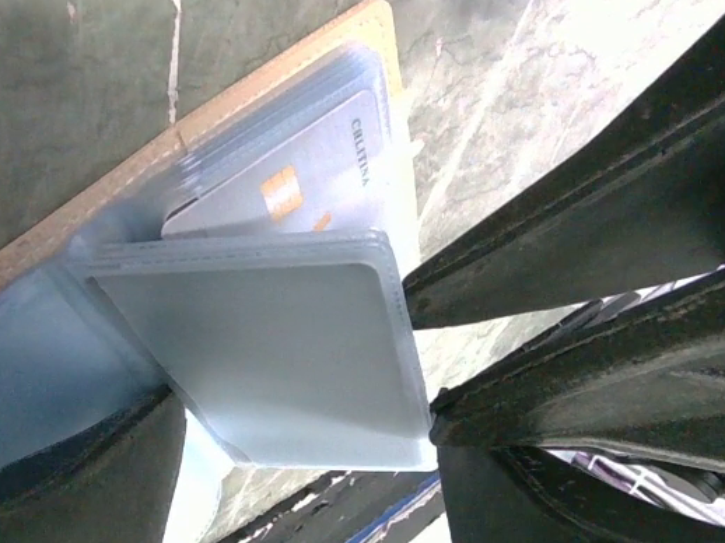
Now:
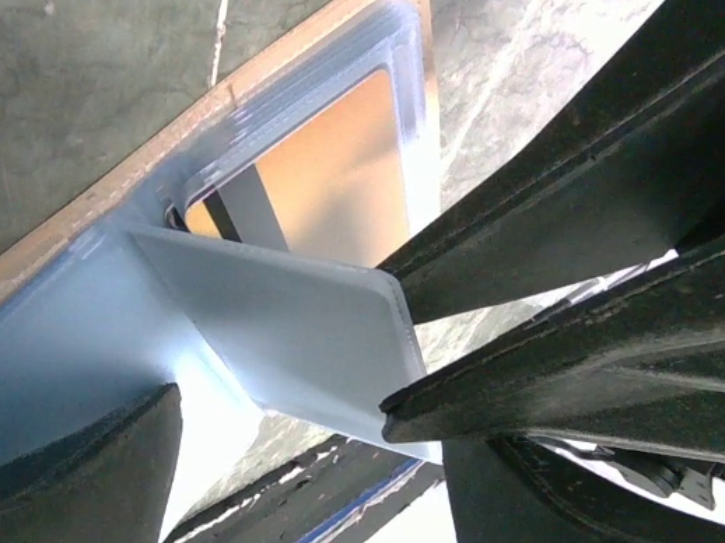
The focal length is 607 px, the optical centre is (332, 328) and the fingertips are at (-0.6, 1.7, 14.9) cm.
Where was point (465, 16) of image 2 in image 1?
[446, 41]
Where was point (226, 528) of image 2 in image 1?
out of view
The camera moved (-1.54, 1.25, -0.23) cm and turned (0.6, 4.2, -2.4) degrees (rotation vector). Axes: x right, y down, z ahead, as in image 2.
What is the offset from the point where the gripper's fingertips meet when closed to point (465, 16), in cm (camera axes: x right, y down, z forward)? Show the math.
Same point in image 1: (446, 41)
Lens distortion: small
Without the rotation = (446, 41) rotated by (-0.6, -4.2, 2.4) degrees = (412, 56)
Disparity in x = 412 - 465 = -53 px
Pixels from centre = 412 - 332 = 80 px
Depth = (focal length * move right - pixels from centre * move ahead) / disparity = (607 * (-1.54) - 80 * (-0.23)) / (-53) = (-934.78 - (-18.4)) / (-53) = -916.38 / (-53) = 17.3 cm
Right of the camera = (x - centre x) * depth / focal length = (465 - 332) * 17.3 / 607 = 3.8 cm
Down from the camera = (y - centre y) * depth / focal length = (16 - 328) * 17.3 / 607 = -8.9 cm
From the fingertips = (right, down, depth) - fingertips = (3.8, -8.9, 17.3) - (-0.6, 1.7, 14.9) = (4.4, -10.6, 2.4) cm
Would the fingertips close on that exact spot? no
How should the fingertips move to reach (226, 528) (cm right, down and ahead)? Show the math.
Same point in image 1: out of view, so can't triangulate
Estimated depth ~ 22.8 cm
Right of the camera = (x - centre x) * depth / focal length = (226 - 332) * 22.8 / 607 = -4.0 cm
Down from the camera = (y - centre y) * depth / focal length = (528 - 328) * 22.8 / 607 = 7.5 cm
From the fingertips = (right, down, depth) - fingertips = (-4.0, 7.5, 22.8) - (-0.6, 1.7, 14.9) = (-3.4, 5.8, 7.9) cm
Would the fingertips close on that exact spot? no
